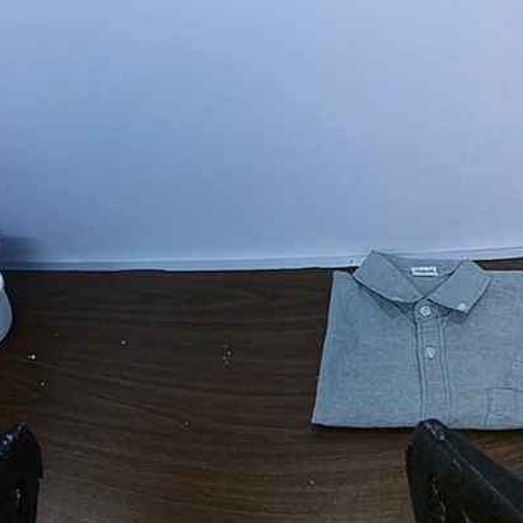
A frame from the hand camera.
The off-center distance of the plain grey shirt at pixel <432, 338> from the gripper centerline is 8.7 inches right.
The gripper's remaining advance to be level with the plain grey shirt at pixel <432, 338> is 10.5 inches.
